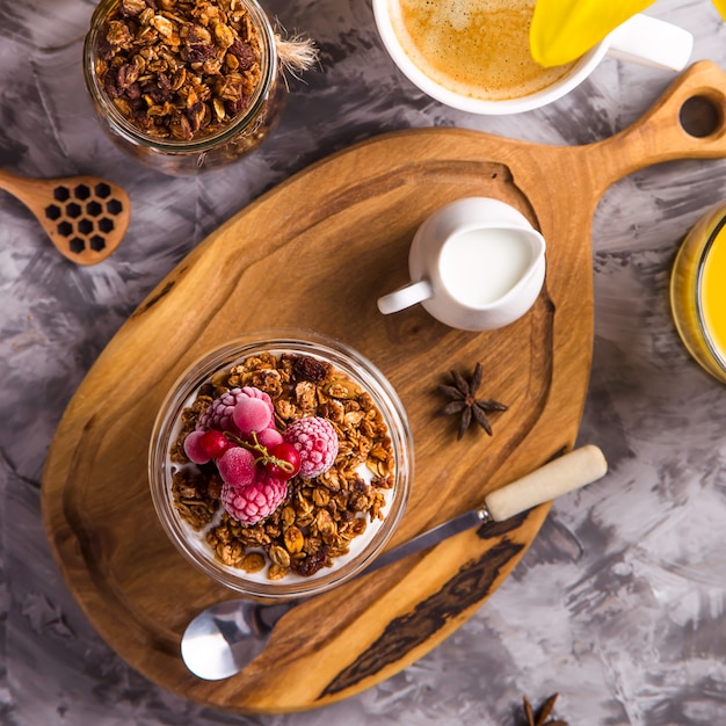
**Question:** depth from camera for the frozen raspberry at <254, 499>
Give it in inches. No need to be exact.
**Answer:** around 16 inches

**Question:** How far is the spoon with white handle at <254, 622> away from the star anise at <469, 401>, in inches? No need to be exact.
**Answer:** around 5 inches

**Question:** Less than 9 inches between the lens and the pink raspberry at <227, 407>?
**Answer:** nope

